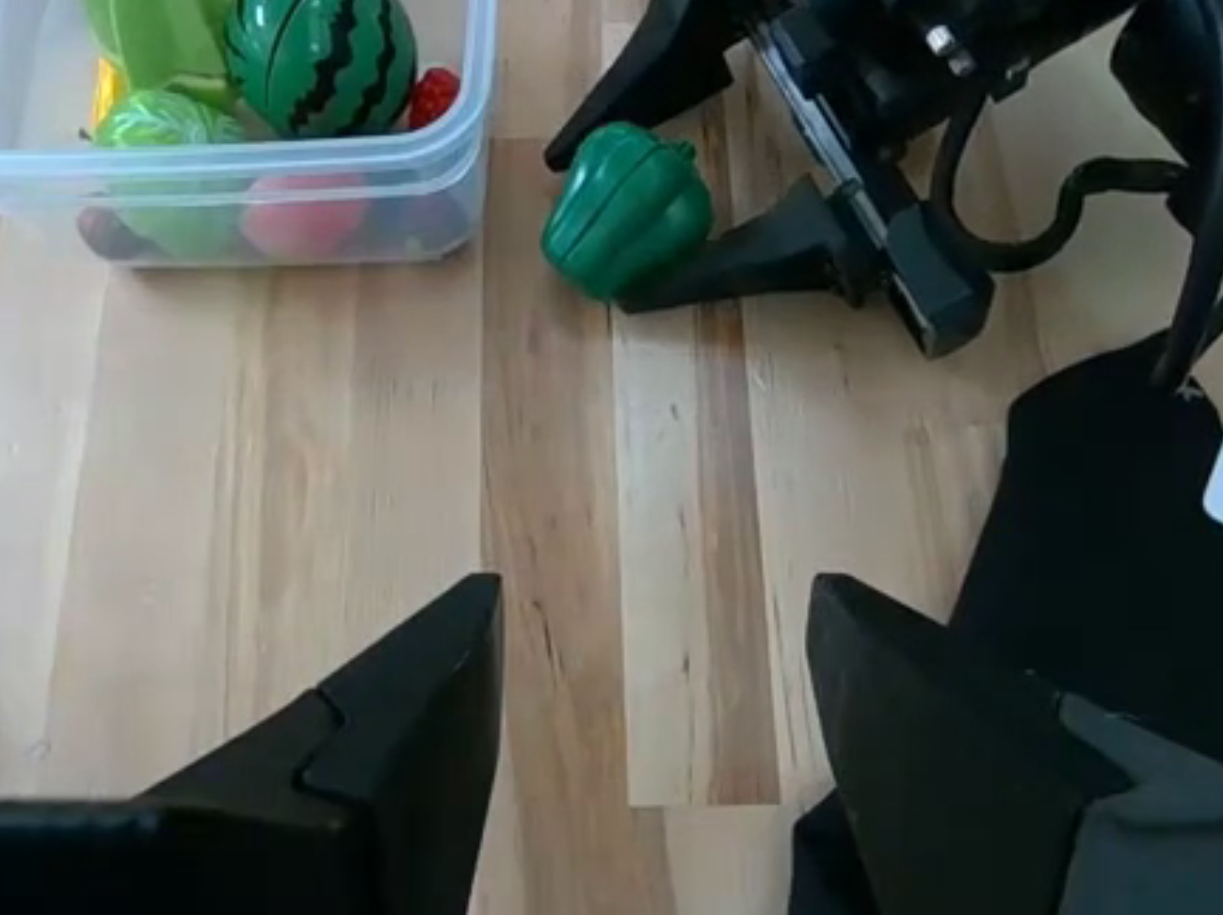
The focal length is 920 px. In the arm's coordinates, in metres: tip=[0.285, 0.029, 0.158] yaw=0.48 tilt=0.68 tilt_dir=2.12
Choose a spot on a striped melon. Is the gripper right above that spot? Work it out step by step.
Striped melon: at (317, 40)
Spot straight below the gripper: (660, 715)
Gap right in the picture ≈ -0.101 m
Gap up in the picture ≈ 0.197 m
Picture right, in the arm's axes = (cos(yaw), sin(yaw)) = (cos(0.48), sin(0.48)) = (0.887, 0.462)
Picture up, in the arm's axes = (-sin(yaw), cos(yaw)) = (-0.462, 0.887)
Move = gap right × picture right + gap up × picture up = -0.101 × (0.887, 0.462) + 0.197 × (-0.462, 0.887) = (-0.181, 0.128) m
Target = tip + move = (0.285, 0.029) + (-0.181, 0.128) = (0.104, 0.157) m
Distance to move = √((-0.181)² + 0.128²) = 0.222 m
Lined up (within 0.02 m)? 0.222 ≥ 0.02, so no
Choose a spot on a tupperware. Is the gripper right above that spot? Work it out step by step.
Tupperware: at (21, 187)
Spot straight below the gripper: (660, 715)
Gap right in the picture ≈ -0.178 m
Gap up in the picture ≈ 0.141 m
Picture right, in the arm's axes = (cos(yaw), sin(yaw)) = (cos(0.48), sin(0.48)) = (0.887, 0.462)
Picture up, in the arm's axes = (-sin(yaw), cos(yaw)) = (-0.462, 0.887)
Move = gap right × picture right + gap up × picture up = -0.178 × (0.887, 0.462) + 0.141 × (-0.462, 0.887) = (-0.223, 0.043) m
Target = tip + move = (0.285, 0.029) + (-0.223, 0.043) = (0.062, 0.072) m
Distance to move = √((-0.223)² + 0.043²) = 0.227 m
Lined up (within 0.02 m)? 0.227 ≥ 0.02, so no
